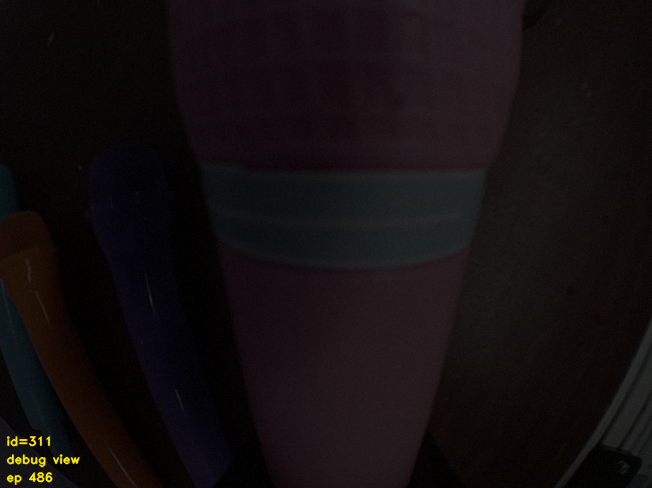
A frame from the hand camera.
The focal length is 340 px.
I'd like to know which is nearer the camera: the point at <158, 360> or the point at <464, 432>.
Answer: The point at <158, 360>
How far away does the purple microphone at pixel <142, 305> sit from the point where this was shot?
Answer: Around 6 inches
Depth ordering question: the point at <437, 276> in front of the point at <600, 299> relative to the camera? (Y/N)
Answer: Y
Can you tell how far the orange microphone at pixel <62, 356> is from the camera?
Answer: Around 6 inches
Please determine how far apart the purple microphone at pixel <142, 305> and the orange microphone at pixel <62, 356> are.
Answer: Around 3 inches
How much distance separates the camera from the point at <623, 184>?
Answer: Around 7 inches
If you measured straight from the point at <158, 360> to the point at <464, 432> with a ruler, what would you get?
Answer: Around 7 inches
